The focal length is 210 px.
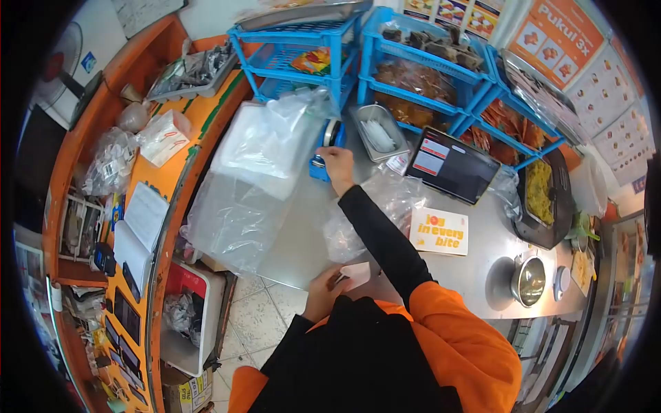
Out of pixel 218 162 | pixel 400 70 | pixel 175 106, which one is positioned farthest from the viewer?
pixel 175 106

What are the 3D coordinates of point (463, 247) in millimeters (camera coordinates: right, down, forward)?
(321, 101, 467)

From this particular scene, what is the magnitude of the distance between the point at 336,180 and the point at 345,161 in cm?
4.7

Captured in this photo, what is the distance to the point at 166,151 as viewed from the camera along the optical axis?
545 mm

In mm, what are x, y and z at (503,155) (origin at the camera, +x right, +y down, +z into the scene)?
(577, -180, 555)

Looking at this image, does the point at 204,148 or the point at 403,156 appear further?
the point at 204,148

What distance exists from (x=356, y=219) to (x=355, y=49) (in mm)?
479

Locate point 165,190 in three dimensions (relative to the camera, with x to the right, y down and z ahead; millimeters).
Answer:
(-617, -60, 573)

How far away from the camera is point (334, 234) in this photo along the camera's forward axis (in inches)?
19.91

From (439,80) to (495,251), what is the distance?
550mm

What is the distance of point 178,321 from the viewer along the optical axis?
928mm

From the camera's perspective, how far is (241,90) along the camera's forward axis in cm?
71.9

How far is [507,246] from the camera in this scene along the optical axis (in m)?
0.525

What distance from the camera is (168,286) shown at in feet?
3.198

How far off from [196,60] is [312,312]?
1.034 metres

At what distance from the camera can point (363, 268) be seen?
17.78 inches

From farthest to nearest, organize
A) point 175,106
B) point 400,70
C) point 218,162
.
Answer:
point 175,106
point 218,162
point 400,70

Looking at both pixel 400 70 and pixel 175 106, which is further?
pixel 175 106

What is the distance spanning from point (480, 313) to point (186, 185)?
1037mm

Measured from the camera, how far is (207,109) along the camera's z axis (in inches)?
24.81

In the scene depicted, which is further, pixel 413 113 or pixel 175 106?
pixel 175 106

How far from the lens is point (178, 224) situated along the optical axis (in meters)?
0.606

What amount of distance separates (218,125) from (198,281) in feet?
3.162
